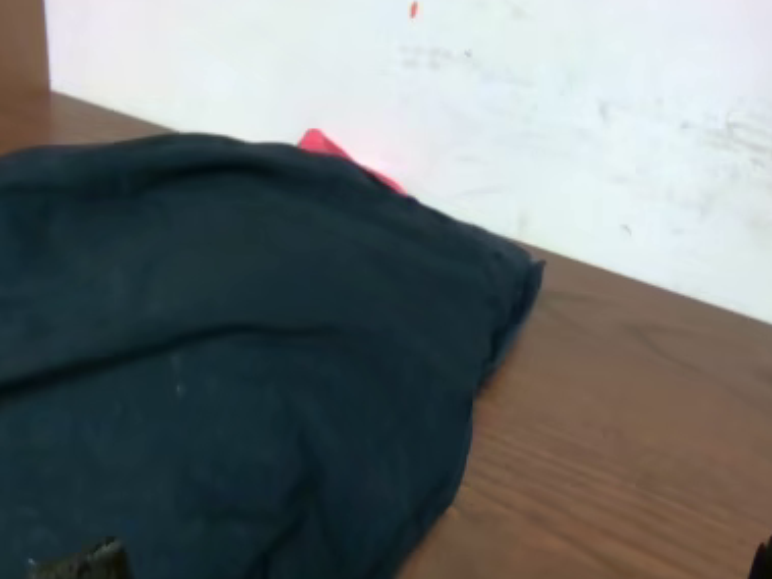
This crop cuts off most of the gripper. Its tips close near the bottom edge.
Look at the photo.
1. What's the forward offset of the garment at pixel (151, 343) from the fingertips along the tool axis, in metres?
0.155 m.
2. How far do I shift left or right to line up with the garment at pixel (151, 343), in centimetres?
Left: 11.3 cm.
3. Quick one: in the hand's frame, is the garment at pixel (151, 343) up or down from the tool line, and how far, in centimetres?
Down: 4.3 cm.
